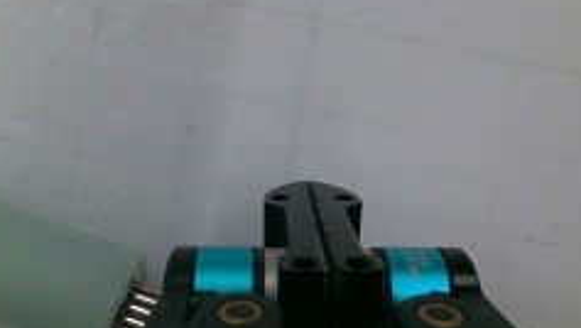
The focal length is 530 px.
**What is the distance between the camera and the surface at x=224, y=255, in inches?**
3.1 in.

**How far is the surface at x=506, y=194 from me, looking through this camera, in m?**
0.127 m.

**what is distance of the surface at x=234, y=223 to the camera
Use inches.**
4.7 in.

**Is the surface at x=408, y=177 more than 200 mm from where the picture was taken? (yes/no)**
No.

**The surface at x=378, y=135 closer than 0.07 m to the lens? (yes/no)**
No.

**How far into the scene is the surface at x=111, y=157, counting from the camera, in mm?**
116 mm.

